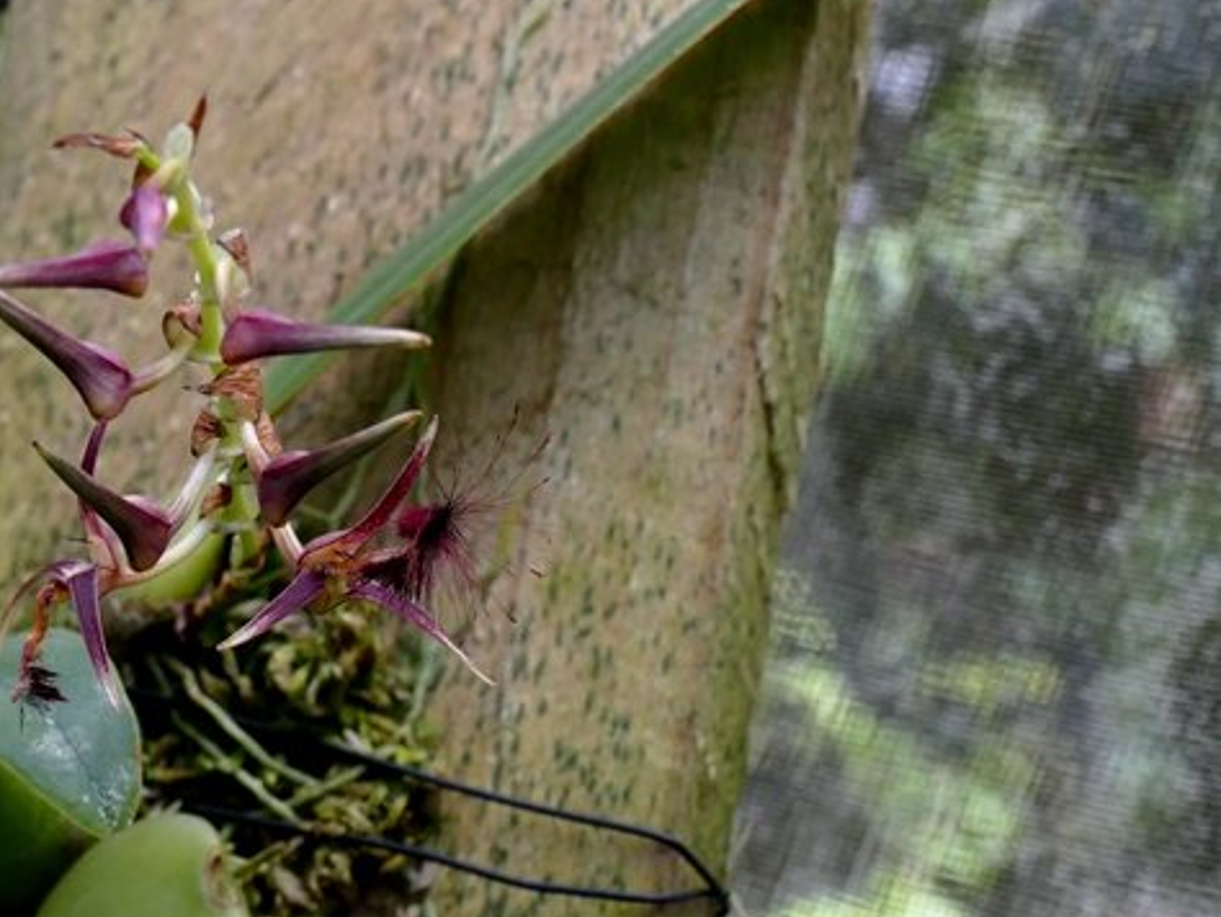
Operator: How much length does the purple flower at (359,567) have?
Robot: 27 millimeters
Operator: What's the distance to the purple flower at (359,567) from the camera position?
Robot: 270 millimeters
